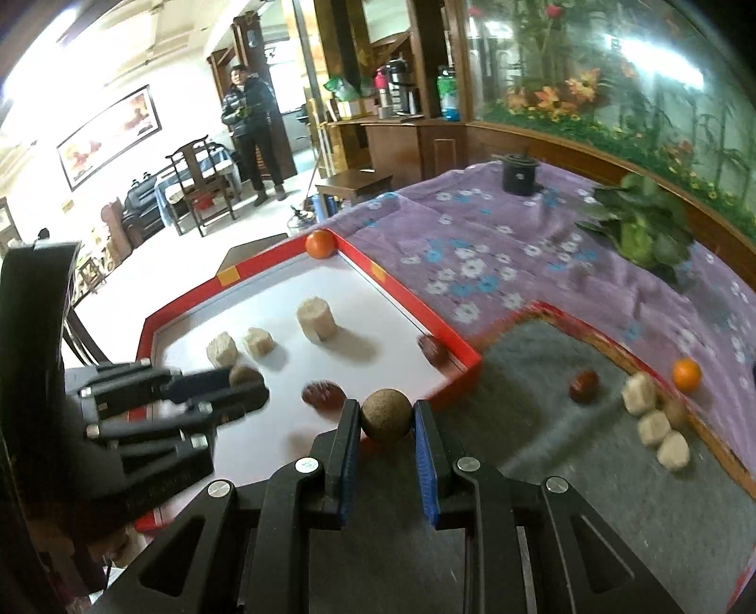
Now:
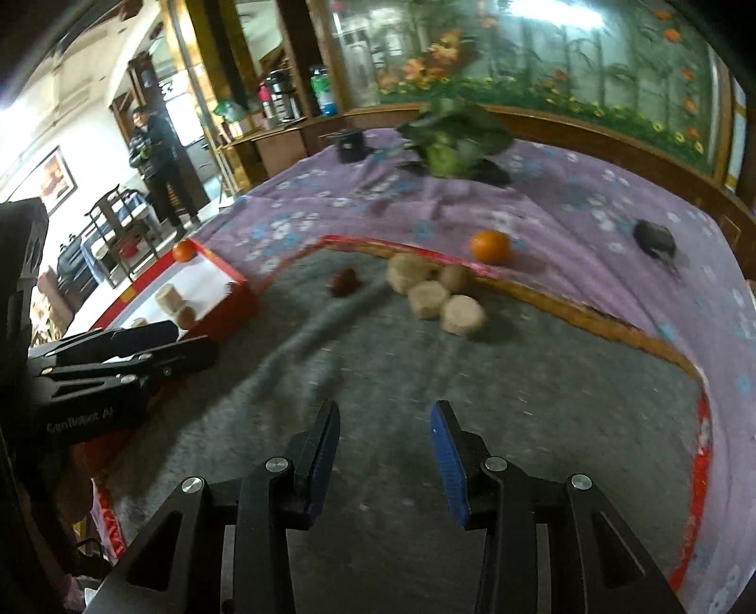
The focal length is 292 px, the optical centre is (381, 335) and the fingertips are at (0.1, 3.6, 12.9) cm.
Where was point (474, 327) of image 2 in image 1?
[680, 466]
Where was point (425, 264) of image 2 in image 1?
[655, 388]
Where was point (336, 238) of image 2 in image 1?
[555, 312]
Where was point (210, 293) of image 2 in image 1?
[383, 330]
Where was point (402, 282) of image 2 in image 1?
[642, 407]
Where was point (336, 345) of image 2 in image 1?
[579, 465]
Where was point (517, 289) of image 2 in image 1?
[699, 427]
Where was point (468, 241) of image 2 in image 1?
[673, 364]
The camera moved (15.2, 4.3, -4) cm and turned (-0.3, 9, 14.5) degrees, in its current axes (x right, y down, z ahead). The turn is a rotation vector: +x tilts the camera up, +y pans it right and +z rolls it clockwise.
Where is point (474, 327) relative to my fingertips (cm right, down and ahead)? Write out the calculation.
Match in image 1: (680, 466)
Lens distortion: too large to triangulate
Depth by eye ≈ 17.7 cm
Right of the camera ≈ 5.8 cm
Down from the camera ≈ -0.5 cm
Offset = (right, down, depth) - fingertips = (5.8, -0.5, 17.7) - (0.1, 3.6, 12.9) = (5.7, -4.1, 4.8) cm
Is that point where the fingertips would close? no
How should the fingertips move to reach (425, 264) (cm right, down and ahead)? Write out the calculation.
Match in image 1: (655, 388)
Lens distortion: too large to triangulate
Depth by eye ≈ 21.5 cm
Right of the camera ≈ 3.3 cm
Down from the camera ≈ -5.4 cm
Offset = (right, down, depth) - fingertips = (3.3, -5.4, 21.5) - (0.1, 3.6, 12.9) = (3.2, -9.0, 8.6) cm
Is that point where the fingertips would close? no
